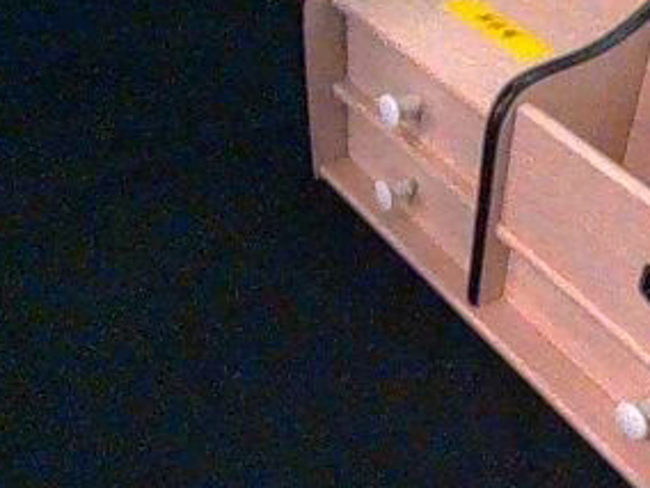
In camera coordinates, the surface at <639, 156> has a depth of 31.8 cm.
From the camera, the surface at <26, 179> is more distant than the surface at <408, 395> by 10.2 cm.
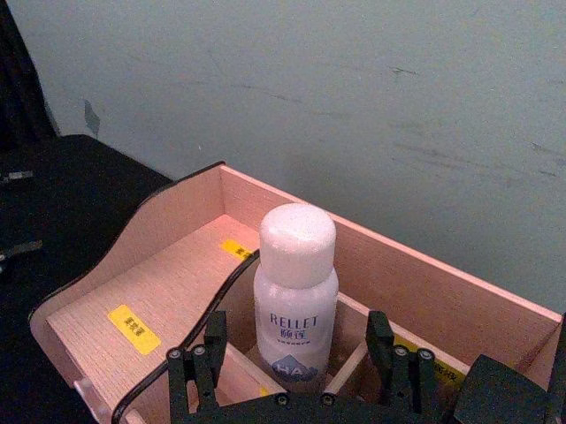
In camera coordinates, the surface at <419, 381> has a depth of 12.5 cm.
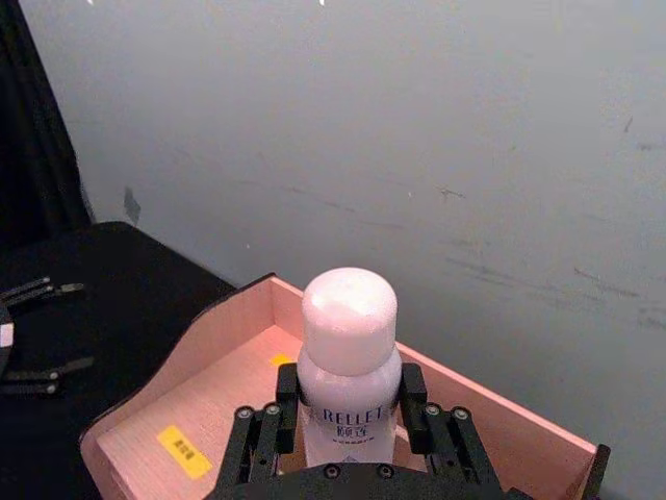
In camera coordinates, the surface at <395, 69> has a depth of 31.8 cm.
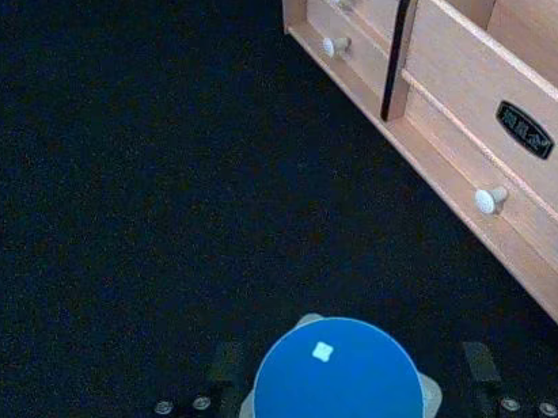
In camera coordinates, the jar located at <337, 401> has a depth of 16.5 cm.
